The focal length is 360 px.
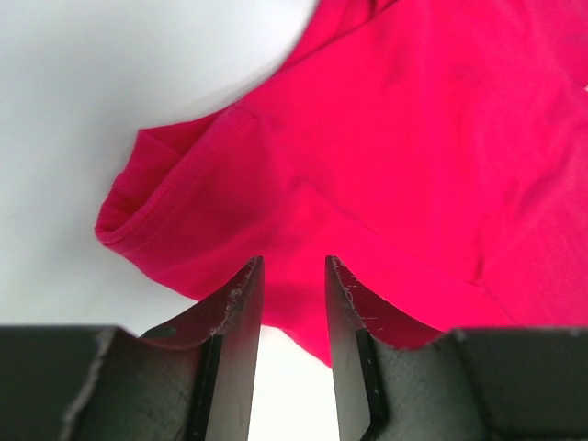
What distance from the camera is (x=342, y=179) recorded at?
20.4cm

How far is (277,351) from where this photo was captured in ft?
0.64

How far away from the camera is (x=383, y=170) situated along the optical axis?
21.7 centimetres

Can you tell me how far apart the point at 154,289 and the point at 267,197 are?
0.07 m

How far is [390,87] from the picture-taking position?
21.3cm

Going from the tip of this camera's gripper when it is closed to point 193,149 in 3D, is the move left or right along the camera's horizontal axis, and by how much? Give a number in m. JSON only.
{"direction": "left", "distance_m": 0.043}

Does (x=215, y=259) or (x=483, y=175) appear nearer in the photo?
(x=215, y=259)

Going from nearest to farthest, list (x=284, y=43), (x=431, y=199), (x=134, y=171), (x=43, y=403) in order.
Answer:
(x=43, y=403) < (x=134, y=171) < (x=284, y=43) < (x=431, y=199)

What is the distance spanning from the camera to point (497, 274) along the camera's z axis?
282 mm

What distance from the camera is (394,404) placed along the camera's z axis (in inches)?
2.20

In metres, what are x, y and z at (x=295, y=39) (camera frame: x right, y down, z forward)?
(0.000, -0.095, 0.189)

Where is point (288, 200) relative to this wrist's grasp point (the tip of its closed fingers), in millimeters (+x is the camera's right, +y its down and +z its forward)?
(-2, -27, 36)

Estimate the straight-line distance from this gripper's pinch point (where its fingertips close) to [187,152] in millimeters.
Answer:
66

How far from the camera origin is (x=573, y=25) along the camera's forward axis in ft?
1.03

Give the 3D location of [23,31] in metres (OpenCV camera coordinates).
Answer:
(-0.101, -0.070, 0.135)

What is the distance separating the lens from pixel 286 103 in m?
0.18

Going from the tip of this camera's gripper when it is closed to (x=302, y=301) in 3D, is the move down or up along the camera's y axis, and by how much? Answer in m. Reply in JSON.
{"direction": "down", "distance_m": 0.027}

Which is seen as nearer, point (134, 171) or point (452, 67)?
point (134, 171)

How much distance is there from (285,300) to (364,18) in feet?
0.54

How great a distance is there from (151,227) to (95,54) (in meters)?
0.07

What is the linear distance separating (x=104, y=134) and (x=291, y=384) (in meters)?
0.16

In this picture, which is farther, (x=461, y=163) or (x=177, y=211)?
(x=461, y=163)

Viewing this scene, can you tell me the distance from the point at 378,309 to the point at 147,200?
10.6 cm

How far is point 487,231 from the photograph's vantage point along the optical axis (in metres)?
0.27

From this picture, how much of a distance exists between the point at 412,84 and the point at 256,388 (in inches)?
7.82

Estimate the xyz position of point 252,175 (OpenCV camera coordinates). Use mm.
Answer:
(-21, -21, 175)

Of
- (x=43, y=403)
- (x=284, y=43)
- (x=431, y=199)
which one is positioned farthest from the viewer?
(x=431, y=199)
